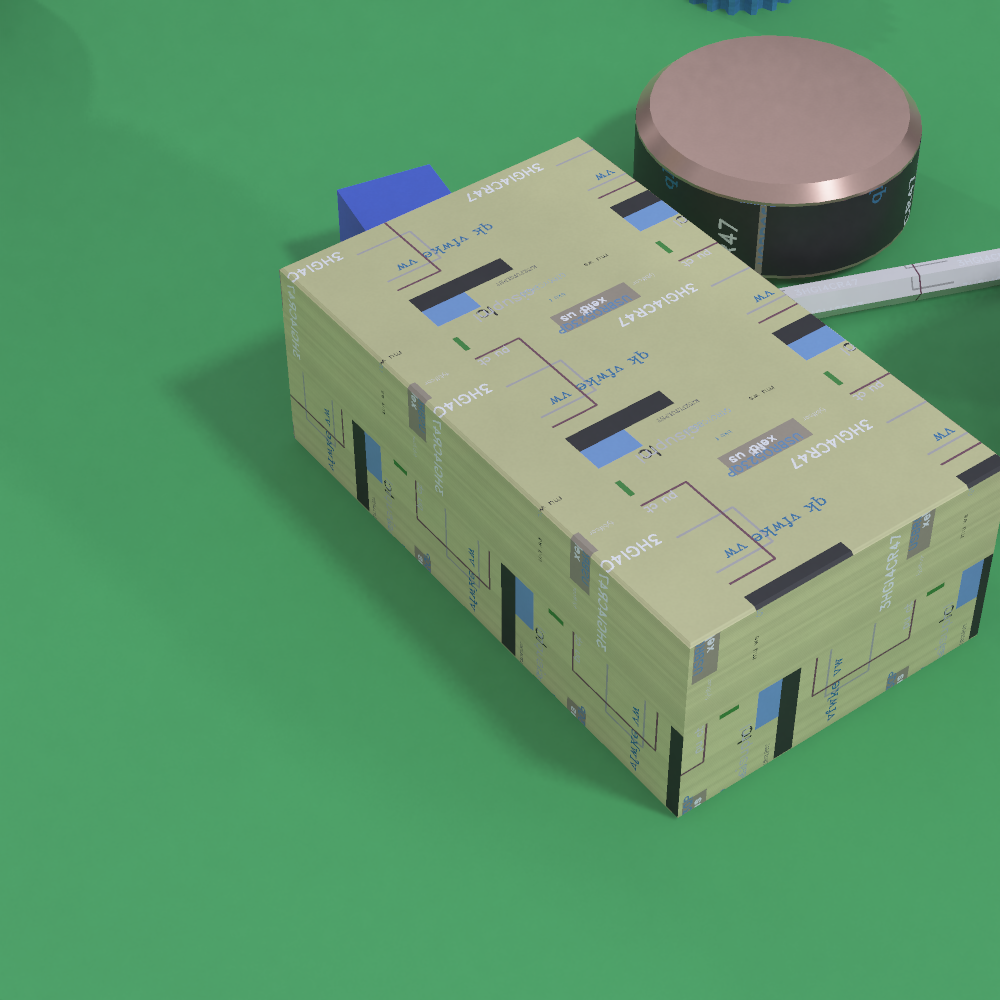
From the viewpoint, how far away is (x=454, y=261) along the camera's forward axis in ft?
1.991

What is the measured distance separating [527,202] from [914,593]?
0.151 m

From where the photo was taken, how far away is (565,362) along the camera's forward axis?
1.896 feet

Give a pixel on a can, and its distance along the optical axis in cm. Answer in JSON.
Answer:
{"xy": [782, 152], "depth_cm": 68.3}

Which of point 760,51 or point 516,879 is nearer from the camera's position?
point 516,879

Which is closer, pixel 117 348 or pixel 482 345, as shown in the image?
pixel 482 345

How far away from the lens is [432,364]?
578 mm

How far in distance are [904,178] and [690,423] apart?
165 millimetres

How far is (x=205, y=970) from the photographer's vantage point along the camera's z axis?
20.54 inches

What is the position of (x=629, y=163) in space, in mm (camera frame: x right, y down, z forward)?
(41, -105, 739)

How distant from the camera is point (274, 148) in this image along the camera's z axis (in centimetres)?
74.6

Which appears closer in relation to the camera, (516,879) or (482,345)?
(516,879)

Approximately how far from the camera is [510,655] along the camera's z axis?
1.933ft

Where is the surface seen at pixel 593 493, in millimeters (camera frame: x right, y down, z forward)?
(22, -2, 544)

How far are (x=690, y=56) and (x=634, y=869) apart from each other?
0.284 metres

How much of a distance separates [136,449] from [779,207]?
19.4 centimetres

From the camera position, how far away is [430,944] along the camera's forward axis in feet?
1.727

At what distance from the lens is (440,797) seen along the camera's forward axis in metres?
0.557
